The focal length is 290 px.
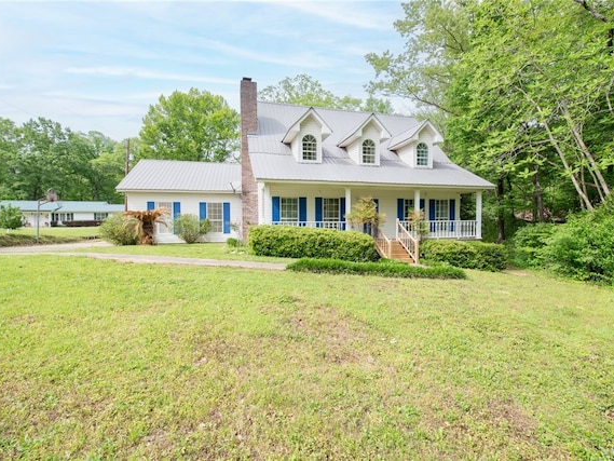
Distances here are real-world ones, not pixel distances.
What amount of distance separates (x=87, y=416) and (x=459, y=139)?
795 inches

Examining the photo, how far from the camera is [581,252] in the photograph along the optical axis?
33.7 feet

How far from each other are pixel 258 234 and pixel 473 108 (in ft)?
41.3

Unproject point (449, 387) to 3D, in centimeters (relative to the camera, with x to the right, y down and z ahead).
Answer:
(182, 200, 367)

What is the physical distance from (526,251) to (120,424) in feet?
51.4

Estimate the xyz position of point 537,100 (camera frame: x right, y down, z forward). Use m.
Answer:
(9.47, -5.30, 11.64)

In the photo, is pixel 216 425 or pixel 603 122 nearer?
pixel 216 425

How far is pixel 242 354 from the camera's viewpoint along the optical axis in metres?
4.21

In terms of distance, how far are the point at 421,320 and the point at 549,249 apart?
9.32m

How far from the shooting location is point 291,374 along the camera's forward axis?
12.6ft

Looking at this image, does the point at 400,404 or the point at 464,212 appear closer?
the point at 400,404

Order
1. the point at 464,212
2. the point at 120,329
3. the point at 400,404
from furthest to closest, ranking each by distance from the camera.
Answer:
the point at 464,212, the point at 120,329, the point at 400,404

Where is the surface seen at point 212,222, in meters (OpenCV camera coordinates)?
(-5.70, -0.45, 18.01)

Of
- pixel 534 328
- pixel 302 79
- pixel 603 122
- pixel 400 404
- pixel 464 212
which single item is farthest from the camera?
pixel 302 79

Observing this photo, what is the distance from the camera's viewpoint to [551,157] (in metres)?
15.3

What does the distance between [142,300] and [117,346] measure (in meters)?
1.66

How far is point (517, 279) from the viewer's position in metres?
10.3

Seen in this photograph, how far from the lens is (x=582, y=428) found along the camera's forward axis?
310 cm

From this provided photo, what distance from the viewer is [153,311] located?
5377 mm

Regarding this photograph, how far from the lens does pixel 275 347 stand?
175 inches

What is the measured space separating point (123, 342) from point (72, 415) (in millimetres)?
1324

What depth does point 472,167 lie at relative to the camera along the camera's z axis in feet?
58.3
